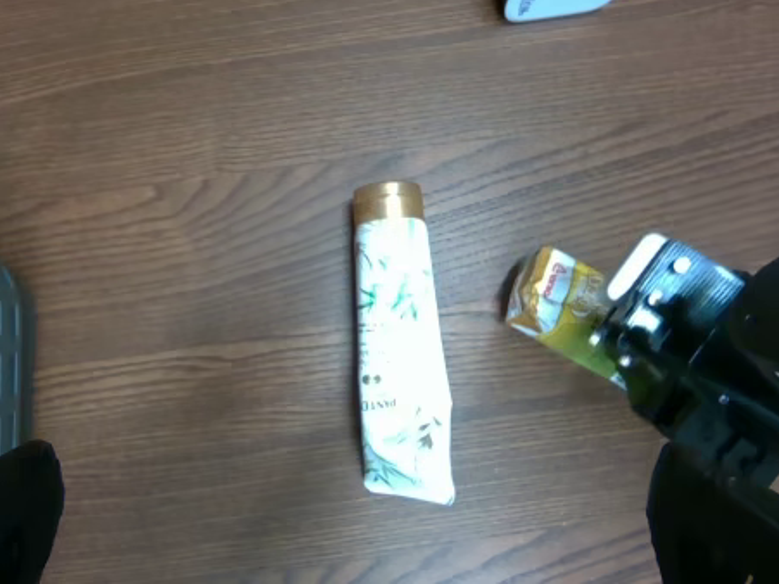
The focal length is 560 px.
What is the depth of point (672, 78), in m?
0.43
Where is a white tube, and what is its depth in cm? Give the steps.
Location: (401, 361)
Edges: (391, 184), (411, 496)
Apparent size = sqrt((411 - 391)^2 + (496 - 184)^2) = 313 px
Actual size ≈ 20.1 cm
Distance = focal length * actual size / apparent size = 560 * 20.1 / 313 = 36.0 cm
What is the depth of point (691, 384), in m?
0.27
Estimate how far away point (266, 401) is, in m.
0.39
